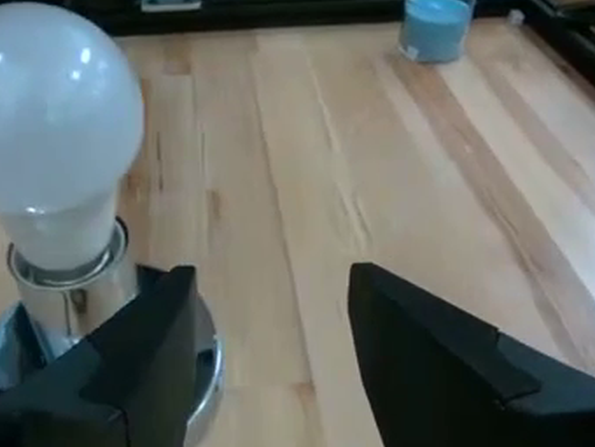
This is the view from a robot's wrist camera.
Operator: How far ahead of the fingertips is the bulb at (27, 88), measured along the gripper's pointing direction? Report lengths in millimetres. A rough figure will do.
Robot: around 40 mm
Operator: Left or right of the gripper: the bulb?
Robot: left
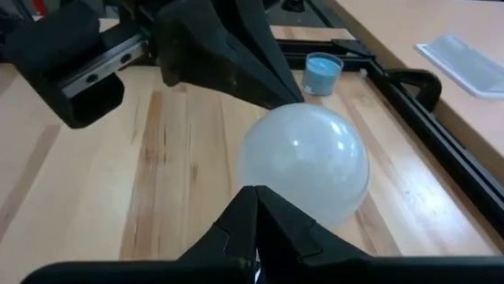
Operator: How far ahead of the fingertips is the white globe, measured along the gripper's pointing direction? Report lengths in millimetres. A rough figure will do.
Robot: around 16 mm
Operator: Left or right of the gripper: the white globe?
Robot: right
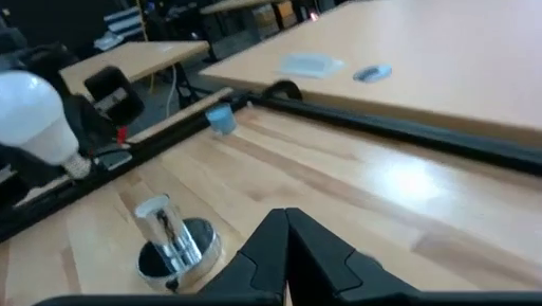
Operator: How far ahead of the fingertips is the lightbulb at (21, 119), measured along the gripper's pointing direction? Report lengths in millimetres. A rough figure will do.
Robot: around 161 mm
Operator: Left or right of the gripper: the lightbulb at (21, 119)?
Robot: left
